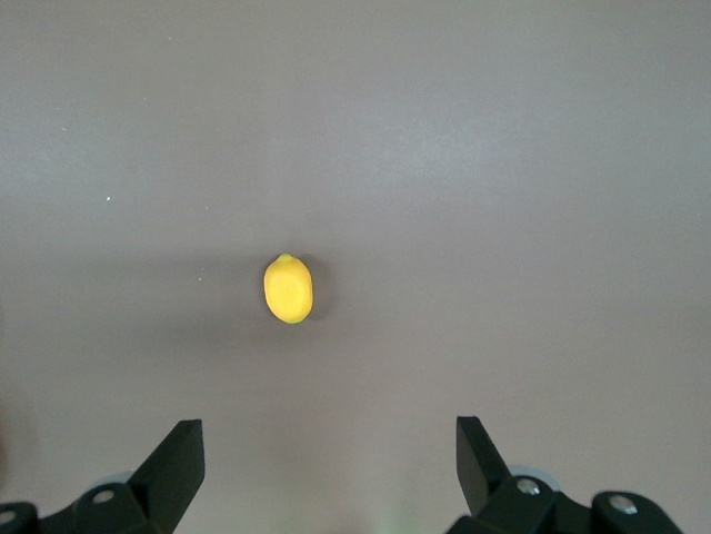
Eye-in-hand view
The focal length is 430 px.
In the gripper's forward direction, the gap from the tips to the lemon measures 37.4 cm.
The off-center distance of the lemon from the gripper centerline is 7.4 cm to the left.
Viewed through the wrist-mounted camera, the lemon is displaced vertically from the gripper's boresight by 0.6 cm up.
